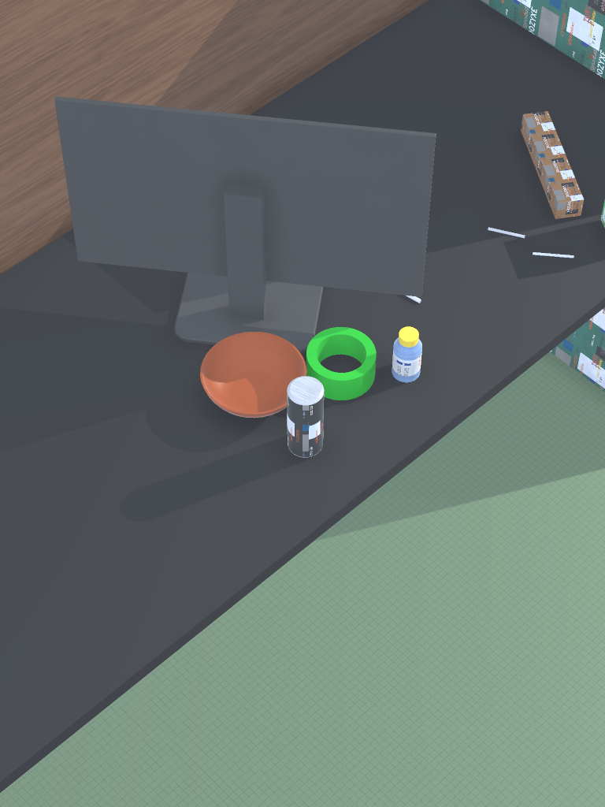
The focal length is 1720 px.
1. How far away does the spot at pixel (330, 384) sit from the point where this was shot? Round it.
8 ft.
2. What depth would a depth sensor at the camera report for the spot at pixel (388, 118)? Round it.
10 ft.
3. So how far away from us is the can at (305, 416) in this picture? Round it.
8 ft.
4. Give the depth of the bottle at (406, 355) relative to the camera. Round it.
8 ft.
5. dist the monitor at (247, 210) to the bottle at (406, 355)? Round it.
1 ft.
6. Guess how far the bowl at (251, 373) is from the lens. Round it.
9 ft.
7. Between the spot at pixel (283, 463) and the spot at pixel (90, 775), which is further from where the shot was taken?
The spot at pixel (90, 775).
